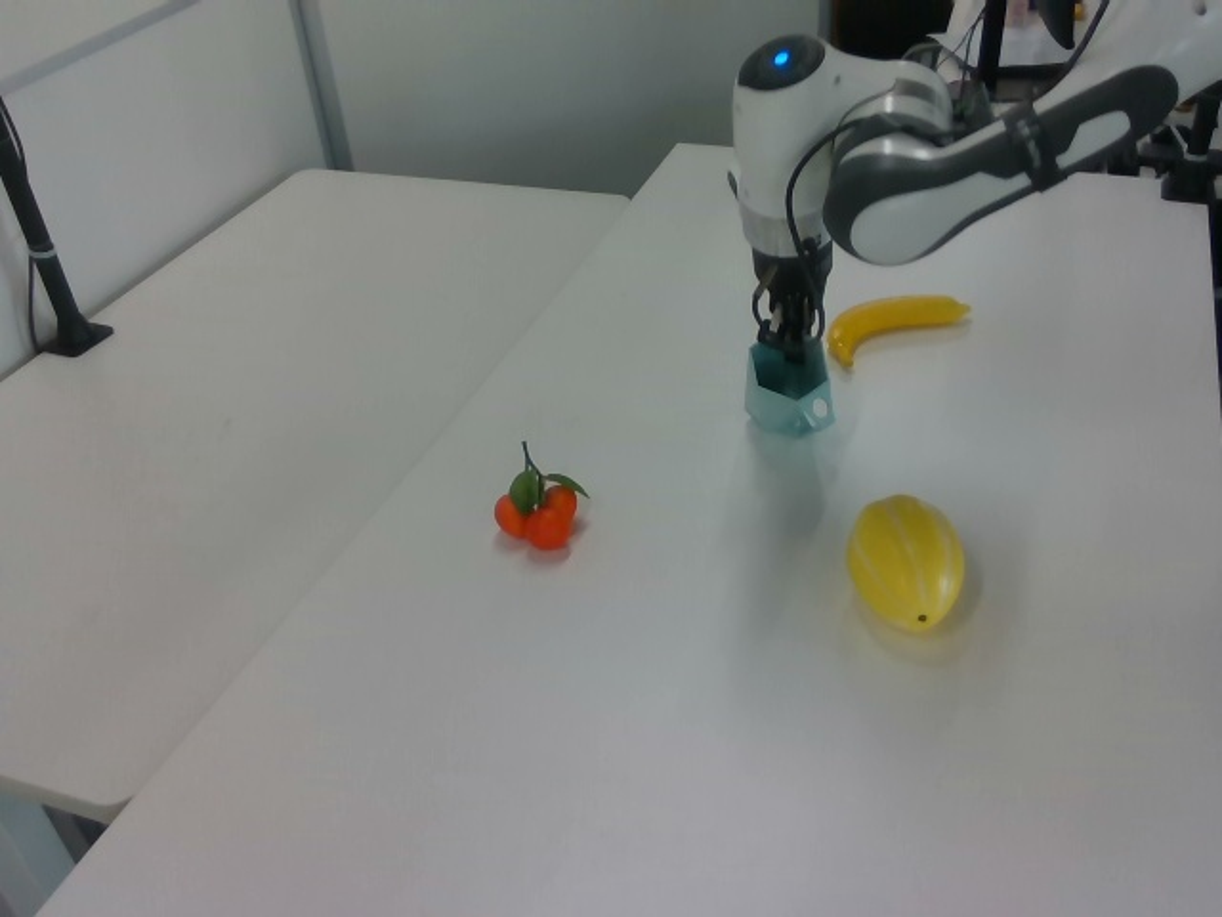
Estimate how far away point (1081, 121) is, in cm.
81.7
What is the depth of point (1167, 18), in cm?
79.2
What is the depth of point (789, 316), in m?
1.103
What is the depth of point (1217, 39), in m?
0.794
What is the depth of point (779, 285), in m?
1.075
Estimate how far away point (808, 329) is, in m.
1.177
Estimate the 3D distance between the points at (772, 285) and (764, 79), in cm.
22.0
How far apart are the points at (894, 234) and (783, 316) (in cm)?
22.7
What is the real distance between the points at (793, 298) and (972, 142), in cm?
27.6
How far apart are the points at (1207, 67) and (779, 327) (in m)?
0.418
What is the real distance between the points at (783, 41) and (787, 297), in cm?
24.1
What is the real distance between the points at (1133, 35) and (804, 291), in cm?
35.8
